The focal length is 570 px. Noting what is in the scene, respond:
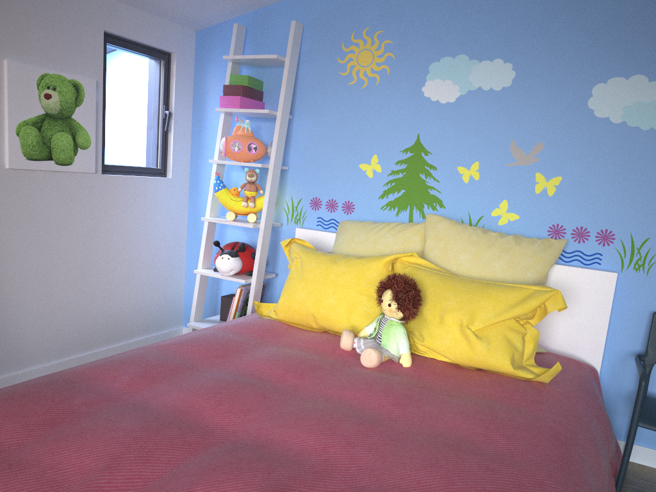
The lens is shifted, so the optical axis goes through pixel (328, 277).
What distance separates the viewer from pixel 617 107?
2329mm

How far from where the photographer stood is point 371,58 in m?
2.80

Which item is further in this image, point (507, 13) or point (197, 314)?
point (197, 314)

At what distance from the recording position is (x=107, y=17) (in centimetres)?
274

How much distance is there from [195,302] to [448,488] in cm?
216

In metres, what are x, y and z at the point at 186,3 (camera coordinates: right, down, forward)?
(-0.72, -1.40, 2.90)

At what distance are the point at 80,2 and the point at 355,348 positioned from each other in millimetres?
2030

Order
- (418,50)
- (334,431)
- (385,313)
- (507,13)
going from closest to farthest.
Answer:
(334,431) < (385,313) < (507,13) < (418,50)

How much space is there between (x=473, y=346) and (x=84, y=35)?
2245 mm

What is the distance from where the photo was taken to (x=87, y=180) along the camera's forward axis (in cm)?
279

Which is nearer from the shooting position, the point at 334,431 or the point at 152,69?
the point at 334,431

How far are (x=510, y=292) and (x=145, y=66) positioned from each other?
2281 mm

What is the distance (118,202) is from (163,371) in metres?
1.54

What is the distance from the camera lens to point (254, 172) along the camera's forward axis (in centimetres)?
295

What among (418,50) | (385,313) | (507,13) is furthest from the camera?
(418,50)

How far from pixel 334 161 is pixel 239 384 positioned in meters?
1.61

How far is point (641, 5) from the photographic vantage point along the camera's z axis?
2.25 m

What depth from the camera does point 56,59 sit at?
2545 millimetres

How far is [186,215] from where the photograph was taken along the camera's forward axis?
346 centimetres

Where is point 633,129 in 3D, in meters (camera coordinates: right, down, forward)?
(1.24, -0.60, 2.31)

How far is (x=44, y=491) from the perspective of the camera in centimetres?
113

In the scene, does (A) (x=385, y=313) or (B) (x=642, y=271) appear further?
(B) (x=642, y=271)

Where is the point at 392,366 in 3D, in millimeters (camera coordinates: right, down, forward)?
(223, 310, 1965)
